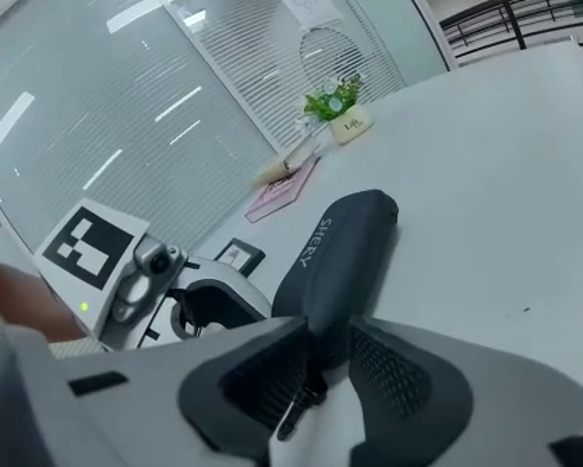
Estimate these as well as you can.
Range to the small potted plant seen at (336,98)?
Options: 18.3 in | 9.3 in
18.3 in
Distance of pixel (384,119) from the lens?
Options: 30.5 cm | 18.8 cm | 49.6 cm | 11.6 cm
49.6 cm
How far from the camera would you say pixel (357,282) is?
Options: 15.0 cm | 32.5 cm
15.0 cm
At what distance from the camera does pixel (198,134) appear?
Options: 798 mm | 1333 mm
798 mm
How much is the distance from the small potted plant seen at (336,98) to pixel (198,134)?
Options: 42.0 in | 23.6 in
23.6 in
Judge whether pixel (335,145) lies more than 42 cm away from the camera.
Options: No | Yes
Yes
